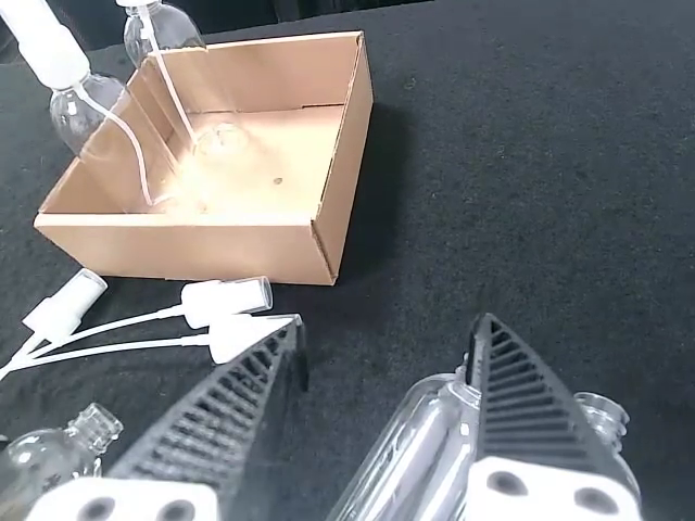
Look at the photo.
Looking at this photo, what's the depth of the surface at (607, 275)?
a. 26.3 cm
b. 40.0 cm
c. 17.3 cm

a

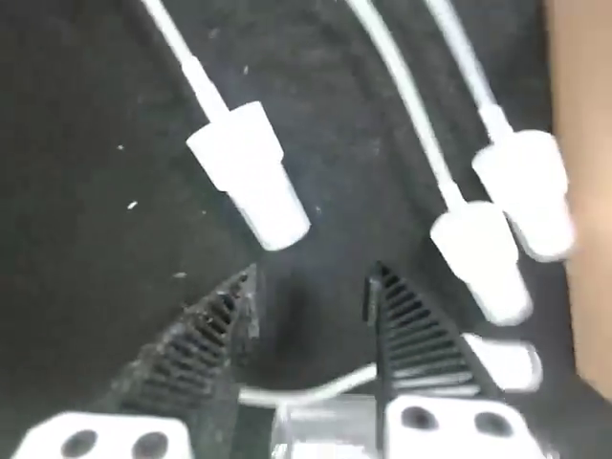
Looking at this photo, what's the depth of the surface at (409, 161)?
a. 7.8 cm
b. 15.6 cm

b

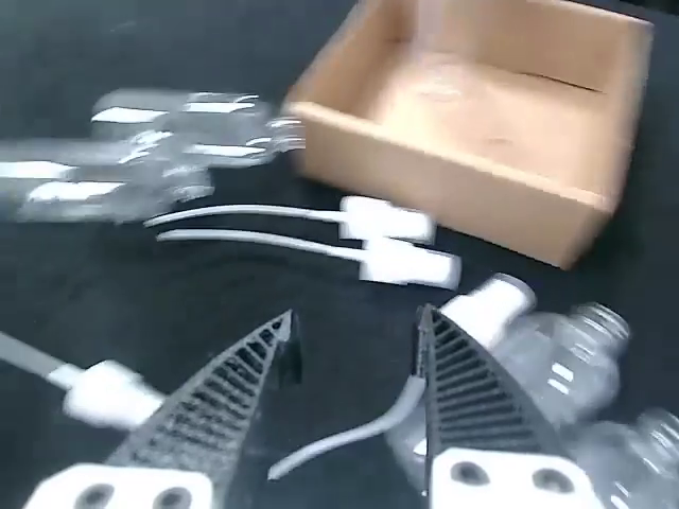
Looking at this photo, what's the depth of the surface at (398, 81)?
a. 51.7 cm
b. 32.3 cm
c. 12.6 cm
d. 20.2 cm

b

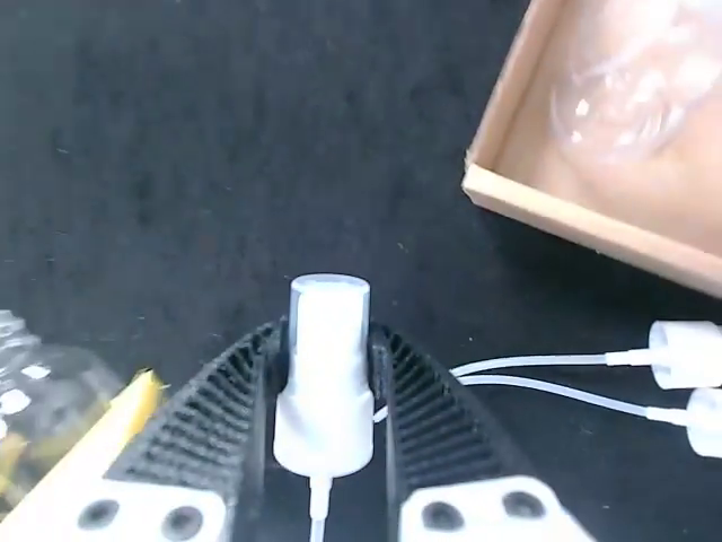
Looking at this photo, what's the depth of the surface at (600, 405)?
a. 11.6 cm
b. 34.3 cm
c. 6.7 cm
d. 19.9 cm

d

